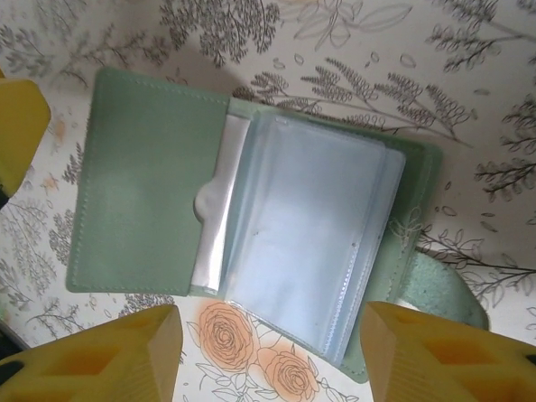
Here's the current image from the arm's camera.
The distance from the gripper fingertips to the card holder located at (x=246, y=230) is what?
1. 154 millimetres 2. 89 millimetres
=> 2
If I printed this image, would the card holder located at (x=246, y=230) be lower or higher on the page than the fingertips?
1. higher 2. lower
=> 1
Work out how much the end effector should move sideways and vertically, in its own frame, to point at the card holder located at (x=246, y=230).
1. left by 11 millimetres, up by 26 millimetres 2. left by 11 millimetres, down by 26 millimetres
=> 2
